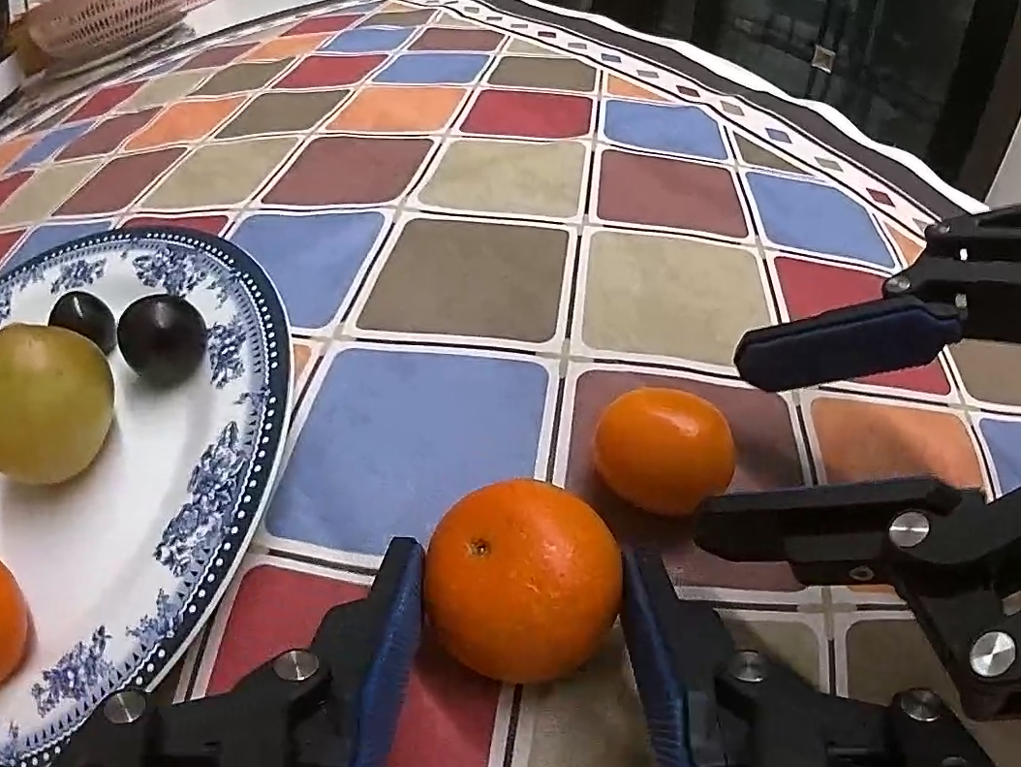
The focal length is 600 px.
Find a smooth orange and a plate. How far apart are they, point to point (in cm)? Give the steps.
Smooth orange: pixel (519, 560), depth ≈ 10.4 cm
Plate: pixel (121, 557), depth ≈ 12.8 cm
Gap in the image plane ≈ 10.6 cm
Depth gap = 12.8 - 10.4 = 2.4 cm
Distance = √(gap in the image plane² + depth gap²) = √(10.6² + 2.4²) = 10.9 cm
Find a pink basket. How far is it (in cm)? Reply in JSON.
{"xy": [94, 18], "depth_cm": 39.9}
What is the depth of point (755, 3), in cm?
105.0
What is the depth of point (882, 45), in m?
0.879
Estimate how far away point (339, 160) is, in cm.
26.2
